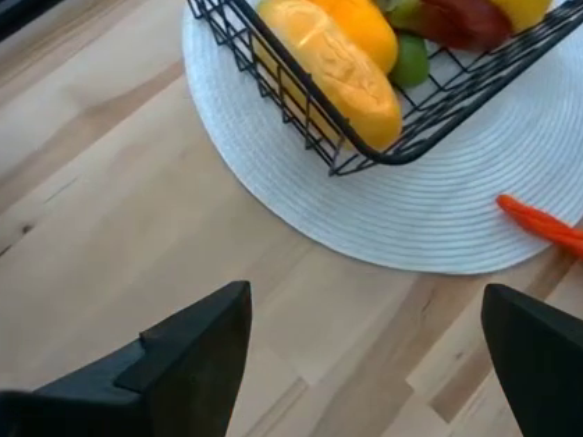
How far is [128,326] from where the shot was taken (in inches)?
11.60

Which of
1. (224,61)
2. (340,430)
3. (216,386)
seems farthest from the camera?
(224,61)

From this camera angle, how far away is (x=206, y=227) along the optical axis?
31.2cm

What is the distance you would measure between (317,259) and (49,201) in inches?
7.04

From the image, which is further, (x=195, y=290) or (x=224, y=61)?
(x=224, y=61)

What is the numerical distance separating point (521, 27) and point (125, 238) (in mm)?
334

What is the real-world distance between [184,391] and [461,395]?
0.949 ft

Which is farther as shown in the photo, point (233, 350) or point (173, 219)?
point (173, 219)

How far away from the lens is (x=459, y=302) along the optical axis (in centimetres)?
31.7

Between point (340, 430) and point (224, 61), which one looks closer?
point (340, 430)

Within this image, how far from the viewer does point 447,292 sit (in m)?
0.318

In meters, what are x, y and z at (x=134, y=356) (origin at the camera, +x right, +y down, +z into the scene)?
(-0.023, 0.021, 0.070)

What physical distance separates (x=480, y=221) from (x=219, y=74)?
0.223 m

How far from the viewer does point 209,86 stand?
0.333 metres

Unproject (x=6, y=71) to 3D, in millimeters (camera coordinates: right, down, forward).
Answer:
(-190, -98, 321)

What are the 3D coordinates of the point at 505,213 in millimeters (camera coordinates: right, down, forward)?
(165, -4, 333)

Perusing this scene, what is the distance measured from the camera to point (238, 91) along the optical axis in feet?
1.096

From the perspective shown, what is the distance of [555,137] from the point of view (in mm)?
351

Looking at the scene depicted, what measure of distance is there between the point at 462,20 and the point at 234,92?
0.169 metres

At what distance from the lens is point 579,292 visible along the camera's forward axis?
32.7 cm

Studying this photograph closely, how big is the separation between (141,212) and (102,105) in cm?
8.0

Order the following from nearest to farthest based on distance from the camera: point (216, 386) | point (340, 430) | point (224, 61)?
point (216, 386) → point (340, 430) → point (224, 61)

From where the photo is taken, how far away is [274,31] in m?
0.274
